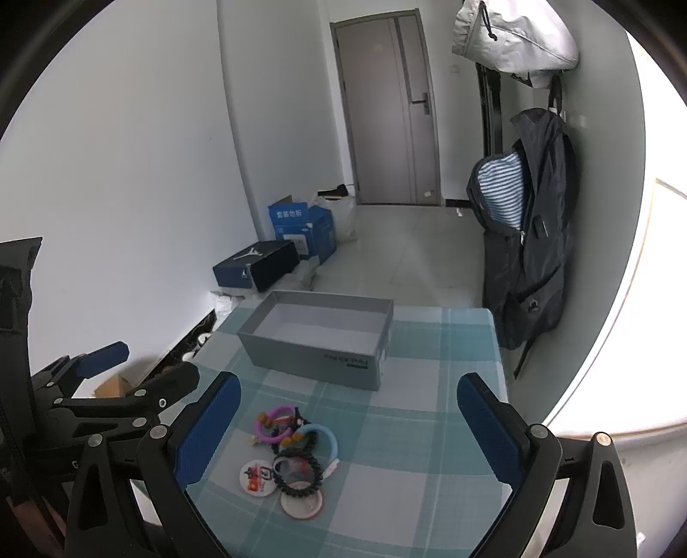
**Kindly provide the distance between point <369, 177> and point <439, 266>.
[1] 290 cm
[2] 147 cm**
2

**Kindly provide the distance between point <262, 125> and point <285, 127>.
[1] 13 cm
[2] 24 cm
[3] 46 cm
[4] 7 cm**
2

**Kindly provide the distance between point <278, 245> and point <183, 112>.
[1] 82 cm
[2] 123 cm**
1

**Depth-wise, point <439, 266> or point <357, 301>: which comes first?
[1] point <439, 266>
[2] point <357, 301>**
2

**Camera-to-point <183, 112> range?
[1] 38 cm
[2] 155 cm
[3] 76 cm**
3

